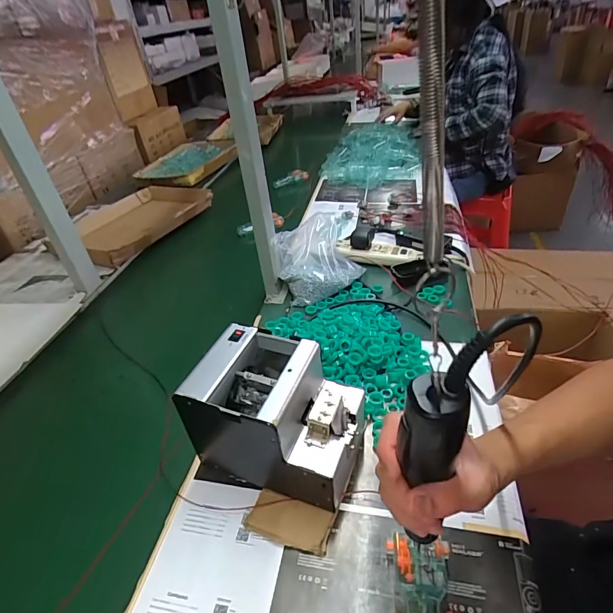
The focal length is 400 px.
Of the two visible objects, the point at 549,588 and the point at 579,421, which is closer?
the point at 579,421

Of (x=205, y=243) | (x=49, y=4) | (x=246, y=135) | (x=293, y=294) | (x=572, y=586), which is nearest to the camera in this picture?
(x=572, y=586)

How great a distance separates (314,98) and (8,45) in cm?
124.3

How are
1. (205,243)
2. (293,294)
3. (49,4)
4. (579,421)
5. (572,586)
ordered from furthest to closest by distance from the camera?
(49,4), (205,243), (293,294), (572,586), (579,421)

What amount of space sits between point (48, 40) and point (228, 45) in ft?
3.815

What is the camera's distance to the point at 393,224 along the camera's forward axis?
102.8 cm

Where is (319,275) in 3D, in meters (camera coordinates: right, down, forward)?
(0.025, -0.060, 0.781)

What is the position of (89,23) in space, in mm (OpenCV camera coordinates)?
(-737, -961, 1375)

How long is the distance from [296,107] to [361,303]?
162.8 cm

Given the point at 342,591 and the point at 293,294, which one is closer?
the point at 342,591

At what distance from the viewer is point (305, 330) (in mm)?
691

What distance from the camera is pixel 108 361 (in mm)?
784

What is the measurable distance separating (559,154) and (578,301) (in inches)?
47.76

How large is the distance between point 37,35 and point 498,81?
1492 millimetres

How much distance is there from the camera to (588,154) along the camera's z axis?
2.226 metres

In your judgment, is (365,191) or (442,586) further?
(365,191)

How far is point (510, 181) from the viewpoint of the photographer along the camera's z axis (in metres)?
1.670

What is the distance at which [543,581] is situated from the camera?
1.563 ft

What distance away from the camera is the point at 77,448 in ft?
2.529

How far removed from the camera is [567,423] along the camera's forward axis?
1.262ft

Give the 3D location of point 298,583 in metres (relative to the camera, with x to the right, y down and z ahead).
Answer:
(-0.008, 0.286, 0.415)

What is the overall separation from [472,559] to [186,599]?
0.978ft

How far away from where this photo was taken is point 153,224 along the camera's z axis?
120.0 centimetres
